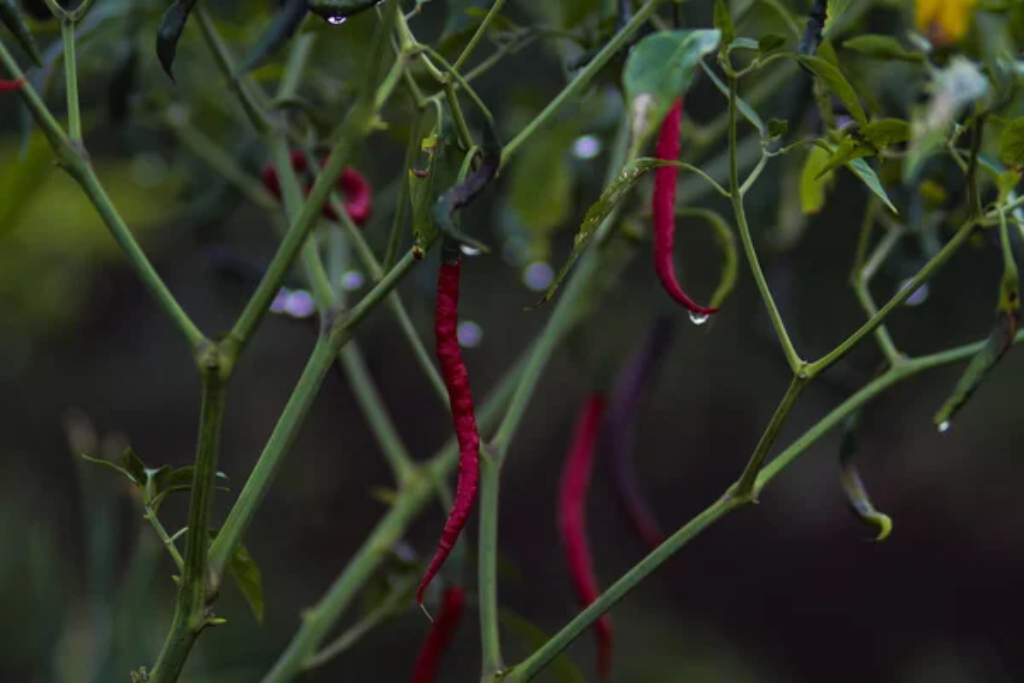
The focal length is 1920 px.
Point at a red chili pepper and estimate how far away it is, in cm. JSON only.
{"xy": [458, 412], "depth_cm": 62.2}
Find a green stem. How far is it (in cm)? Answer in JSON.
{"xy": [296, 415], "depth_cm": 62.0}
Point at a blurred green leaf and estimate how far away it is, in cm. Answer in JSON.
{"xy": [603, 214], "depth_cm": 58.8}
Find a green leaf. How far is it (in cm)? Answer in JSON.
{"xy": [990, 345], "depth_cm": 62.7}
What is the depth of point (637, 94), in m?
0.522
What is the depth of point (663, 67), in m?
0.525
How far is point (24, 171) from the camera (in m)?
0.782
